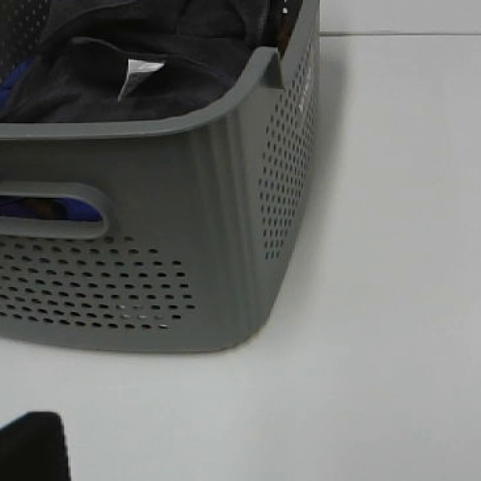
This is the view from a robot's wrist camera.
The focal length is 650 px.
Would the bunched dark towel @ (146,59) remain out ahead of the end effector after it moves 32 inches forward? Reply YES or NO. NO
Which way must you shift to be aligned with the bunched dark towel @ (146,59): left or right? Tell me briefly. To bring the tool in line with the bunched dark towel @ (146,59), nudge it left.
